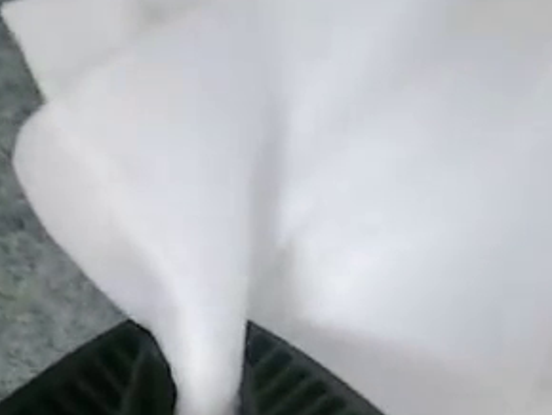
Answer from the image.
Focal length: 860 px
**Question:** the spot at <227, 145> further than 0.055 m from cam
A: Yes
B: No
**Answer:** A

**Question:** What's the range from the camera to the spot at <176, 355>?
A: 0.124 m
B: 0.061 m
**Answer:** A

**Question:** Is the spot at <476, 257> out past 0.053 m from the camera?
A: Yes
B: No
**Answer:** A

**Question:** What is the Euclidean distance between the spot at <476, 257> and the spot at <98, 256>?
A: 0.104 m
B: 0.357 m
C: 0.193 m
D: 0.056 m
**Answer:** D

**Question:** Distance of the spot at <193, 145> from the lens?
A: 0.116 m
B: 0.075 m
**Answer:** A

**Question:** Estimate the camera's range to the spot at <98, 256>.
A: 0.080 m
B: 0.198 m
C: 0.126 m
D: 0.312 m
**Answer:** C

